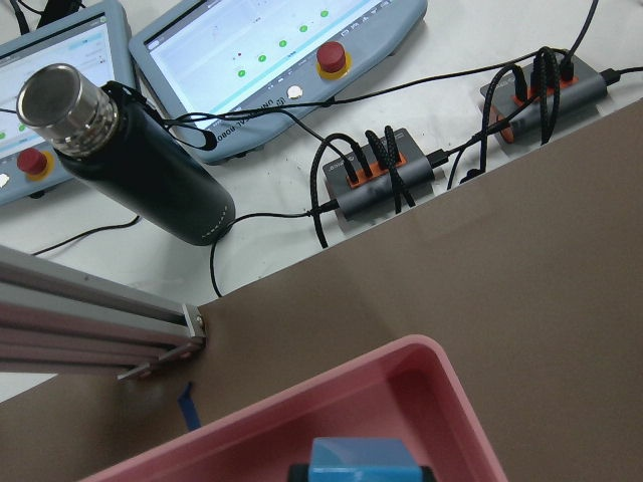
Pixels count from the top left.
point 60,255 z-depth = 53.5 centimetres
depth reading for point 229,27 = 53.8 centimetres
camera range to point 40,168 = 53.2 centimetres
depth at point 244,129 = 48.7 centimetres
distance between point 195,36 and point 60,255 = 29.9 centimetres
